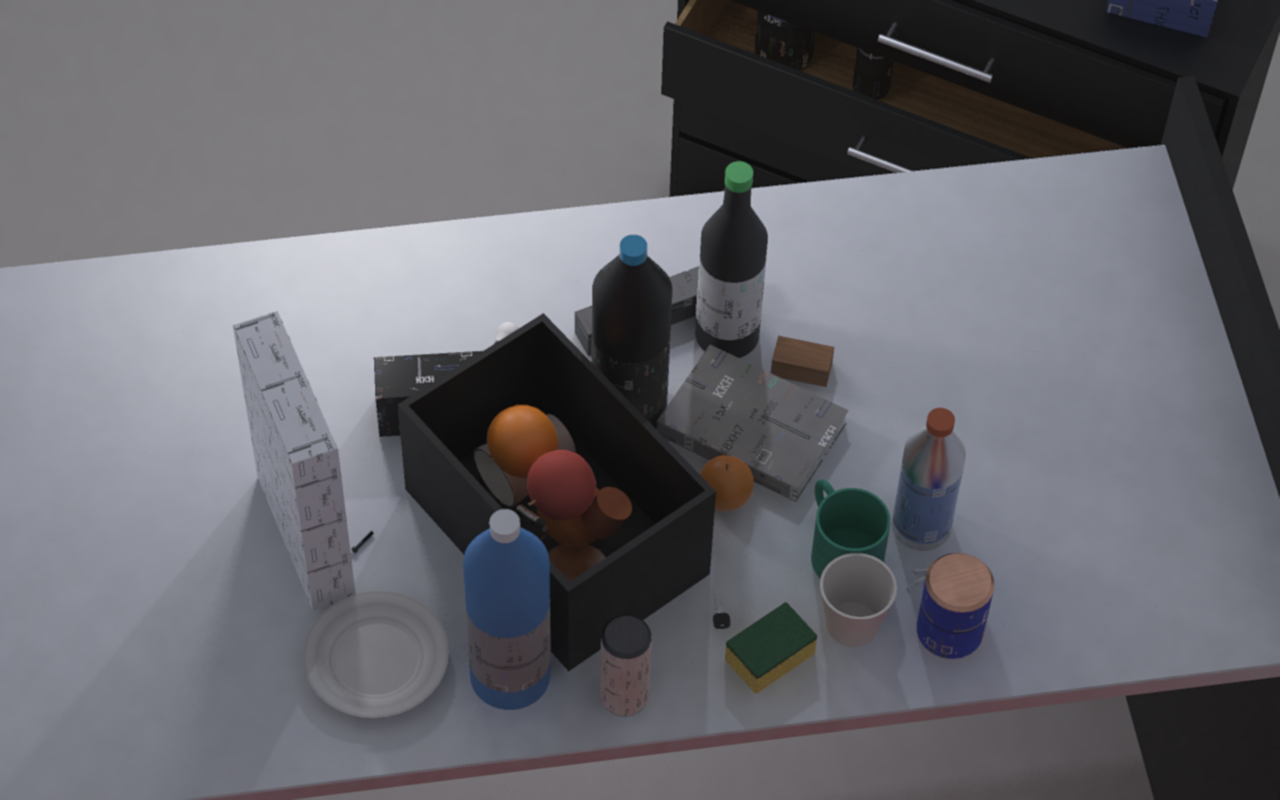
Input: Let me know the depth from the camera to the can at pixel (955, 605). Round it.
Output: 3.1 m
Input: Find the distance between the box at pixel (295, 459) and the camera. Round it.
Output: 3.0 m
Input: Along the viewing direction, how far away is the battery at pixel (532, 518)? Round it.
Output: 3.2 m
